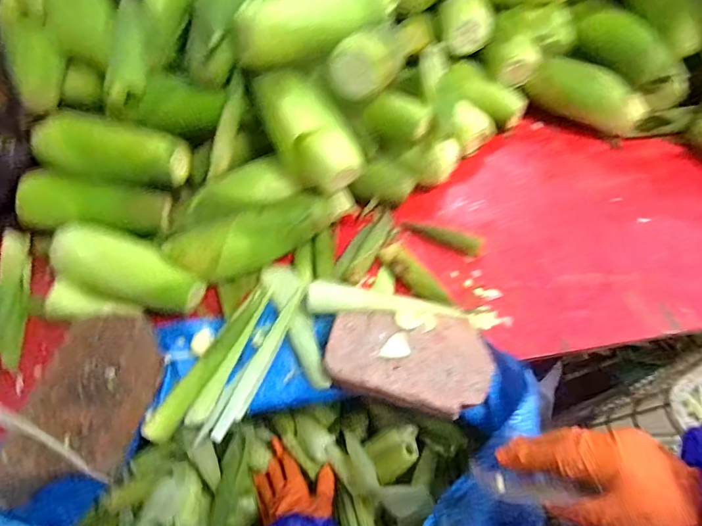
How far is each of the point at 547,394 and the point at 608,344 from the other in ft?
1.86

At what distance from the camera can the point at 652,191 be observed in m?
0.64

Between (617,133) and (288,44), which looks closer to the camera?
(288,44)

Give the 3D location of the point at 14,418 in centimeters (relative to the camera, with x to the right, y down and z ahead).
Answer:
(-34.0, 15.7, 44.3)

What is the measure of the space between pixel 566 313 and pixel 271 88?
46.1 centimetres

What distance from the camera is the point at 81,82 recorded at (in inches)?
23.78

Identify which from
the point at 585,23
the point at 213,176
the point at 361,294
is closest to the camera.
the point at 361,294

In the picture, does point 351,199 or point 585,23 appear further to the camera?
point 585,23

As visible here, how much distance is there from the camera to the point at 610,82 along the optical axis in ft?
2.16

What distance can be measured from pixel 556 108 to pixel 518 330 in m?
0.40

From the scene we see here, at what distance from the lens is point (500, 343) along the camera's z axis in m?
0.53

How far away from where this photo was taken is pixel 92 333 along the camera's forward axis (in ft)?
1.64

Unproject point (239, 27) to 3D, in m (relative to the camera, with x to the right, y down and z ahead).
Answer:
(-0.132, -0.279, 0.519)

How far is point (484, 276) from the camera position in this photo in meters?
0.57

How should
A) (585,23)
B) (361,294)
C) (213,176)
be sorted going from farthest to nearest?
(585,23), (213,176), (361,294)

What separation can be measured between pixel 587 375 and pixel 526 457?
0.83m

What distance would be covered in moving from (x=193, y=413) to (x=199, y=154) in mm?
340

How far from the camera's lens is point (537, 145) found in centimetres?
69.5

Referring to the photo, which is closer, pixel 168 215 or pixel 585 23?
pixel 168 215

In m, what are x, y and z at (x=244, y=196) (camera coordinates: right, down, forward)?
(-0.131, -0.081, 0.540)

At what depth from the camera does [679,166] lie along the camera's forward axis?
26.07 inches

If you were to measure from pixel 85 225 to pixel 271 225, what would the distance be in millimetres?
229

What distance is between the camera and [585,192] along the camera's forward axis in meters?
0.65
